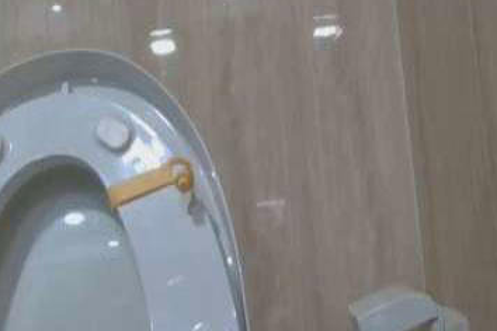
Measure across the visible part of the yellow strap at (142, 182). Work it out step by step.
Physical size ≈ 8.5 cm
Endpoints: (108, 191), (192, 171)
Size in the image = sqrt((192 - 108)^2 + (191 - 171)^2) = 86 px
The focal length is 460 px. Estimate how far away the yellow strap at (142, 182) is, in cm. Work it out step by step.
Depth = focal length * physical size / size in the image = 460 * 8.5 / 86 = 45.5 cm
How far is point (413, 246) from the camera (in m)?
0.746
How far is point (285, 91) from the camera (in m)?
0.768
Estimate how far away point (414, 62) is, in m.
0.789
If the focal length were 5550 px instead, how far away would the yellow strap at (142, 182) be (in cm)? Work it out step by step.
Depth = focal length * physical size / size in the image = 5550 * 8.5 / 86 = 548.5 cm
